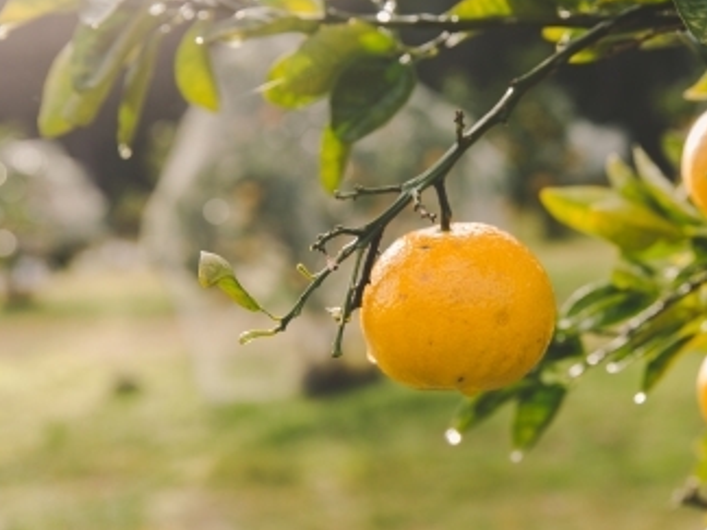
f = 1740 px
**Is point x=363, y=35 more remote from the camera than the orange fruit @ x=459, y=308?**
Yes

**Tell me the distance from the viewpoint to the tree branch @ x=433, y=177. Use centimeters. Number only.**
56.8

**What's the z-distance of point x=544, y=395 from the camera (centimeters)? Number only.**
80.8

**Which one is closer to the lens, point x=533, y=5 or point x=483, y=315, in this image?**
point x=483, y=315

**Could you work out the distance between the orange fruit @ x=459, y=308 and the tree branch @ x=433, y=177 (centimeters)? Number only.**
5.1

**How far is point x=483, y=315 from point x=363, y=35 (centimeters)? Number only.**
17.7

